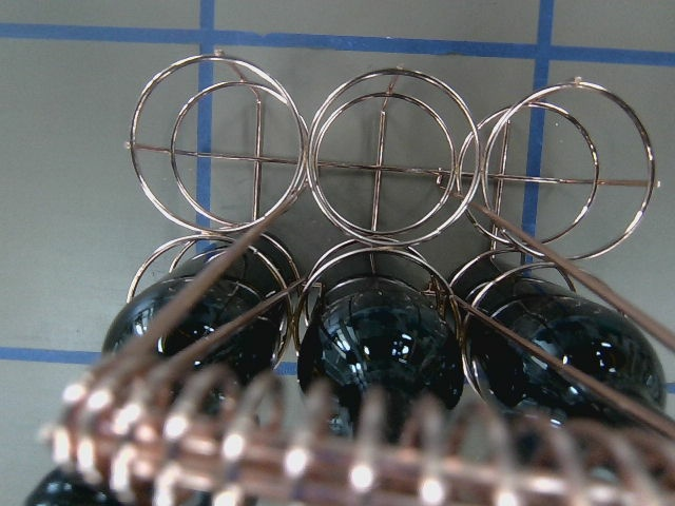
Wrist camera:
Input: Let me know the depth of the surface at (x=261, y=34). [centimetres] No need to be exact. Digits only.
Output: 34
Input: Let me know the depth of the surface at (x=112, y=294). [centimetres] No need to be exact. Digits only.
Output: 37
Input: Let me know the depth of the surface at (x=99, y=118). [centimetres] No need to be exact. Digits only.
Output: 35
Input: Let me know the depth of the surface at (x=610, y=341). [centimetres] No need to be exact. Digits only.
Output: 19
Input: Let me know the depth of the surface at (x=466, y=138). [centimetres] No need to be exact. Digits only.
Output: 33
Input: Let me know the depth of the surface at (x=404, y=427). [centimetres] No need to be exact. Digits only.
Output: 14
